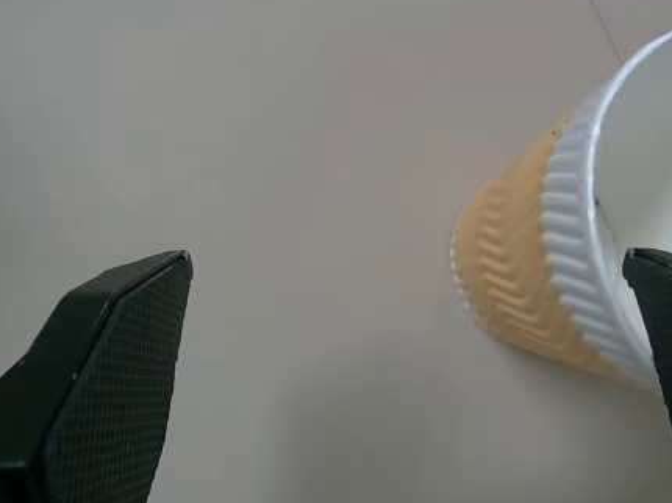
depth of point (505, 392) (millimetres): 197
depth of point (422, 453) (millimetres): 185
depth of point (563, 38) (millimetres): 228
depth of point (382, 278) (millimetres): 194
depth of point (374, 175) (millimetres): 199
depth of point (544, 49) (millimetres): 224
